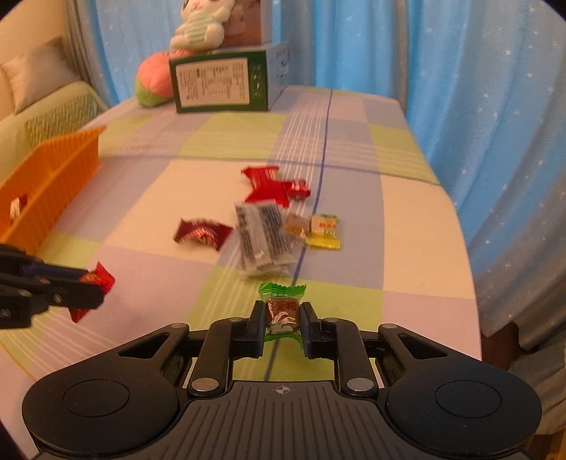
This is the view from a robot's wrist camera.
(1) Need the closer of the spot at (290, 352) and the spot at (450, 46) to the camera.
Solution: the spot at (290, 352)
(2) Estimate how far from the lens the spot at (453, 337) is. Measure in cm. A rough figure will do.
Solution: 18 cm
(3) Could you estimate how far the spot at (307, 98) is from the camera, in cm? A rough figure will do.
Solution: 52 cm
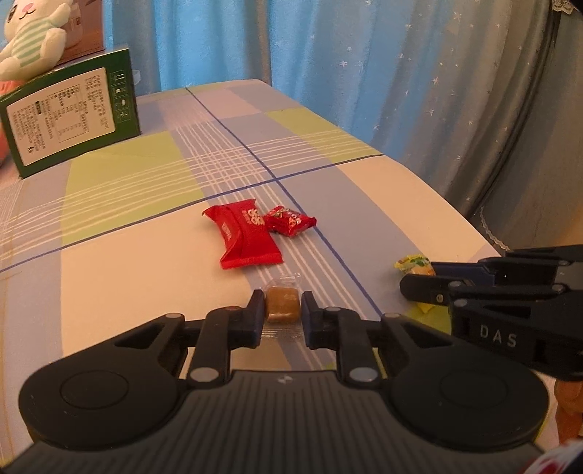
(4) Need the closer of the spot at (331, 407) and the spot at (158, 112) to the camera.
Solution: the spot at (331, 407)
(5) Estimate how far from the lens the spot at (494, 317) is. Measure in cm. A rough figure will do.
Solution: 8 cm
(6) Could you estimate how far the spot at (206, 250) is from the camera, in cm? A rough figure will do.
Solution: 20 cm
